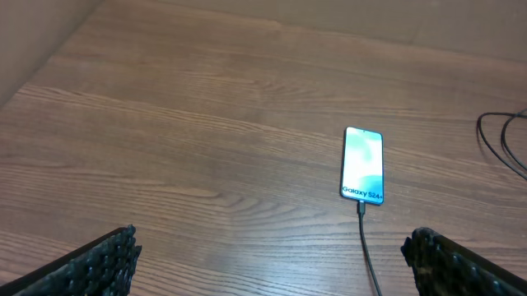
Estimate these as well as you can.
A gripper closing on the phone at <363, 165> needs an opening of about 8 cm.
